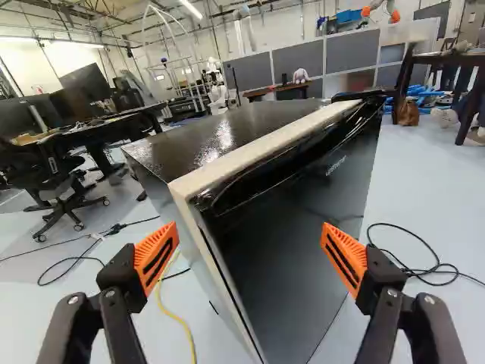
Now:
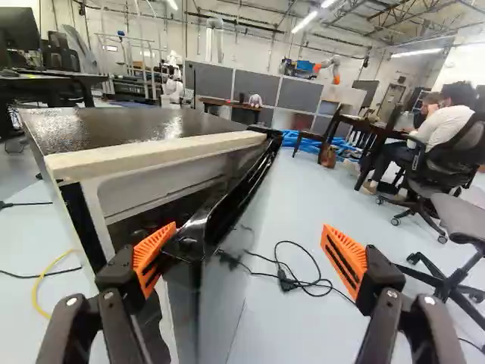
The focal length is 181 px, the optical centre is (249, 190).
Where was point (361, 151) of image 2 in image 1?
[451, 93]
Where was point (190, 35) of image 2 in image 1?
[219, 37]
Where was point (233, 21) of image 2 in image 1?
[256, 4]
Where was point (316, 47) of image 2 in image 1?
out of view
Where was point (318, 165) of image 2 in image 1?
[395, 126]
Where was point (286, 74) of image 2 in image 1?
[329, 33]
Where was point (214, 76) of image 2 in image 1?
[252, 66]
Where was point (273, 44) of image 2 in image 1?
[303, 8]
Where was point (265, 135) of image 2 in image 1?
[360, 100]
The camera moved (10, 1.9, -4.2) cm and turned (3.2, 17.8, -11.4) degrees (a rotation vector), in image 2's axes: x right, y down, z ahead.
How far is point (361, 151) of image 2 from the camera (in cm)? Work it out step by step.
Same point in image 1: (451, 93)
Lens distortion: too large to triangulate
Depth ≈ 341.3 cm
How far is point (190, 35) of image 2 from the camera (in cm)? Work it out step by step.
Same point in image 1: (219, 37)
Lens distortion: small
With the camera's turn undone = (219, 37) rotated by (-3.2, -17.8, 11.4) degrees = (192, 34)
Parallax in x = 192 − 190 = 2 px, too small to triangulate
Depth ≈ 569.0 cm
